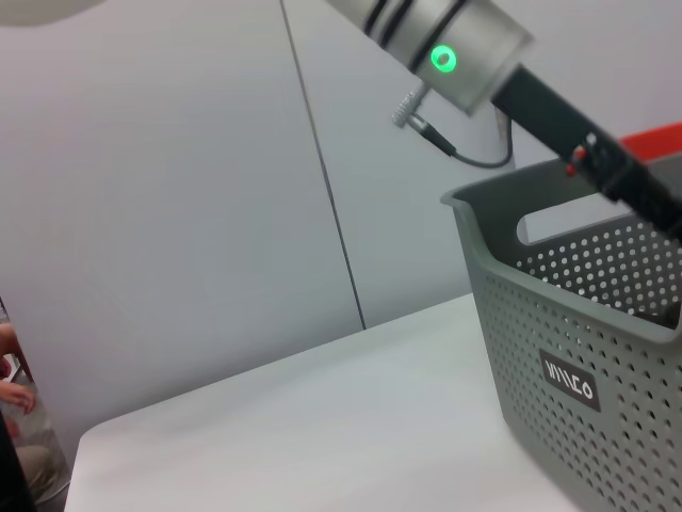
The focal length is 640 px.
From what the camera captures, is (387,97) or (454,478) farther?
(387,97)

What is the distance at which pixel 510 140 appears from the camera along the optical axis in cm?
85.2

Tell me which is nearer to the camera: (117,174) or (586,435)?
(586,435)

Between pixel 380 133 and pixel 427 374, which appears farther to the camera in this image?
pixel 380 133

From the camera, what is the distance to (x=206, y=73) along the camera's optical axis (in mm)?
785

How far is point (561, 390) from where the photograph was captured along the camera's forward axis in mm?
389

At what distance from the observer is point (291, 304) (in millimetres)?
864

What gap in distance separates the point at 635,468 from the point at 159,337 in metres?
0.633

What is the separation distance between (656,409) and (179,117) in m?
0.645

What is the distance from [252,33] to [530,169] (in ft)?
1.374

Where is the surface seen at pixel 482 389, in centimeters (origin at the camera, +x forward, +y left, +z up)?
(61.2, -12.7, -12.5)

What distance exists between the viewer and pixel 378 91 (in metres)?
0.830

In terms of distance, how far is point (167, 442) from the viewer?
0.693 m

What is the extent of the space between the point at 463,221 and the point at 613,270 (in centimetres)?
19.0

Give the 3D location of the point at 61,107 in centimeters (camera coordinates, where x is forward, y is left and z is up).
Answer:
(75.7, 33.3, 17.5)

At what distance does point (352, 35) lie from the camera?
810 millimetres

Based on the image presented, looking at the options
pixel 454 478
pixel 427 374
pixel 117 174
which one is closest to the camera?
pixel 454 478

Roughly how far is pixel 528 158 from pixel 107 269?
550mm

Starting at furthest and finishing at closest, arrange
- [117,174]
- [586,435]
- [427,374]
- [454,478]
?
1. [117,174]
2. [427,374]
3. [454,478]
4. [586,435]

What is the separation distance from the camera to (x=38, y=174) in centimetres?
76.7

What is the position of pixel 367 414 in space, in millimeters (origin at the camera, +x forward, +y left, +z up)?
(626, -18, -152)

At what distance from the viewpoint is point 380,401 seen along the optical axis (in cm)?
64.5

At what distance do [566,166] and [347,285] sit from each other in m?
0.400
